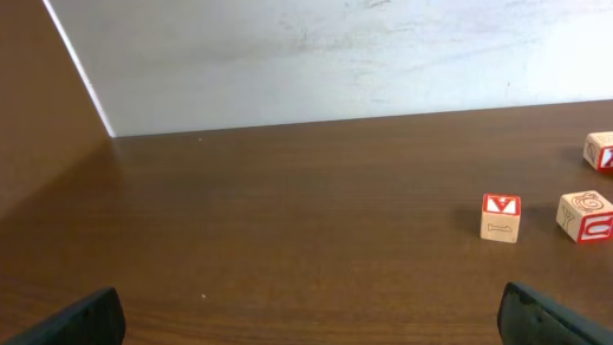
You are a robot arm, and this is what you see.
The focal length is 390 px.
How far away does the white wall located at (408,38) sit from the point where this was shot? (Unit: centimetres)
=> 55.1 centimetres.
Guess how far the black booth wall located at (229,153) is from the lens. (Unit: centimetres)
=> I can't see the black booth wall here.
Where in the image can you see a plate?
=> I can't answer that: there isn't a plate in the photo.
